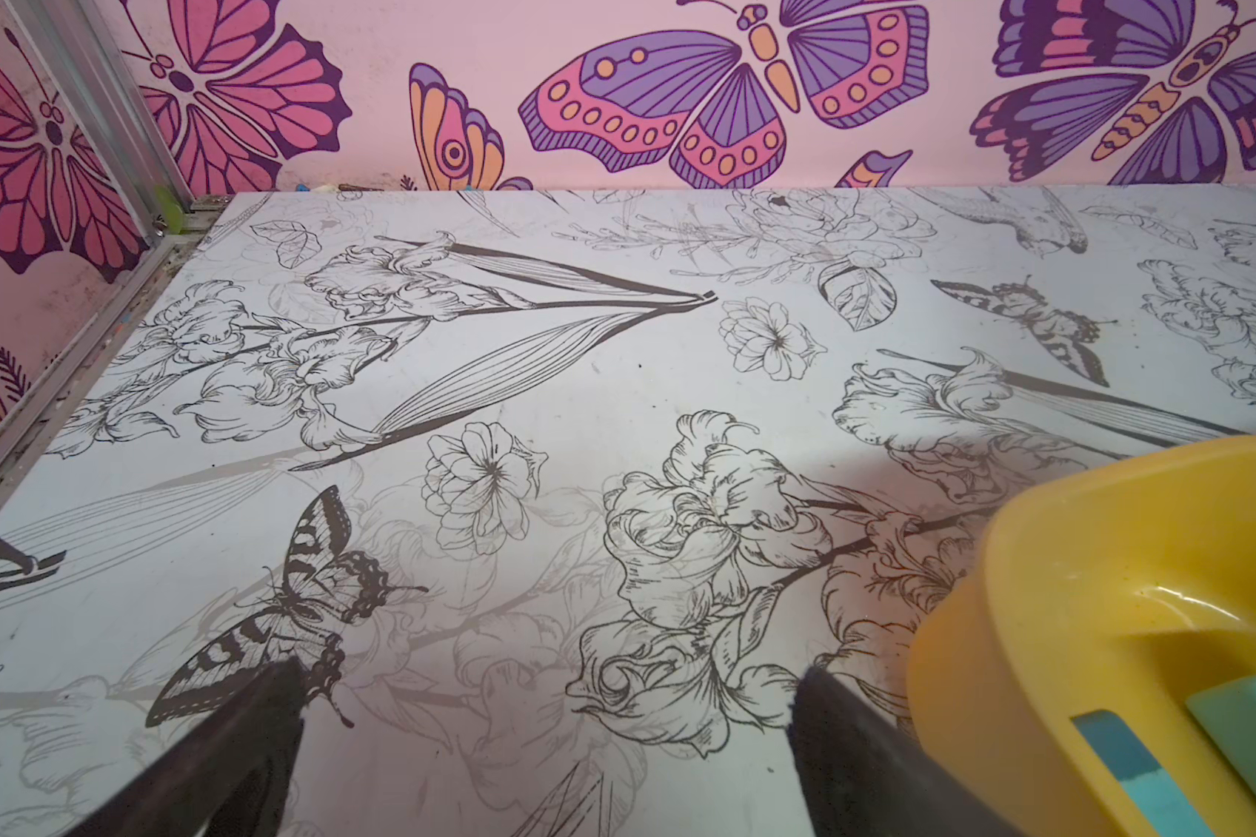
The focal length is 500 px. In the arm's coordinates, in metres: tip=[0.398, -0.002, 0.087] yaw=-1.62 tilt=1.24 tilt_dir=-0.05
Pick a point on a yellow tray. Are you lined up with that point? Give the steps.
Yellow tray: pixel (1117, 607)
Spot straight below the gripper: (559, 784)
Offset right in the picture ~ 0.205 m
Offset up in the picture ~ 0.049 m
Picture right, in the arm's axes = (cos(yaw), sin(yaw)) = (cos(-1.62), sin(-1.62)) = (-0.049, -0.999)
Picture up, in the arm's axes = (-sin(yaw), cos(yaw)) = (0.999, -0.049)
Move = offset right * picture right + offset up * picture up = 0.205 * (-0.049, -0.999) + 0.049 * (0.999, -0.049) = (0.039, -0.207) m
New position = tip + move = (0.398, -0.002) + (0.039, -0.207) = (0.437, -0.209) m
Length of the move = sqrt(0.039**2 + (-0.207)**2) = 0.211 m
Lined up (within 0.02 m)? 0.211 >= 0.02, so no
